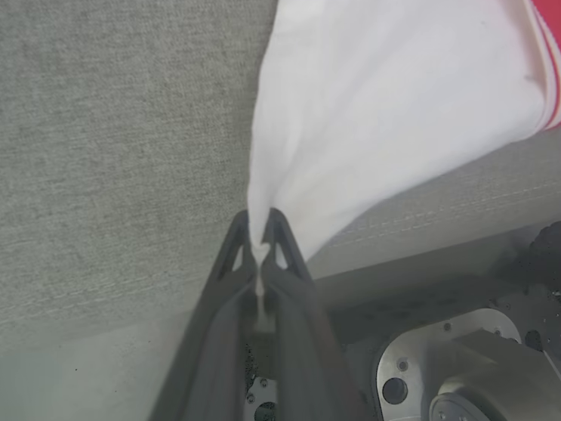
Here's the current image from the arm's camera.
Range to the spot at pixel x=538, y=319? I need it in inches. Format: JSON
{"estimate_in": 18.1}

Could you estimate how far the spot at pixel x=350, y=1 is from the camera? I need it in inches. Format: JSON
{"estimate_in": 5.6}

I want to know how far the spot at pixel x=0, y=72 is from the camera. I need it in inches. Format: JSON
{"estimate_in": 5.1}

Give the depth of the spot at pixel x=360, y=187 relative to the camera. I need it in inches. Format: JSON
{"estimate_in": 5.8}

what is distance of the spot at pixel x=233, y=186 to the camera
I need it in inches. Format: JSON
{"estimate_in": 6.2}

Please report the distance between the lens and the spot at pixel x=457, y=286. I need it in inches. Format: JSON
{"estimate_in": 18.1}

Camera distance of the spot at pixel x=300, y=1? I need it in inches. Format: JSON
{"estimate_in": 5.5}

